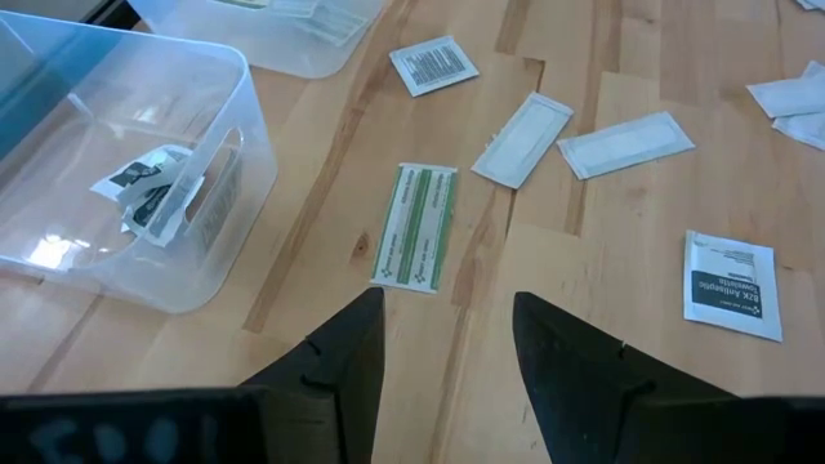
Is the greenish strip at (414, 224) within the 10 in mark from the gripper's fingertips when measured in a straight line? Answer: Yes
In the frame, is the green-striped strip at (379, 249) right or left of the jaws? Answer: Left
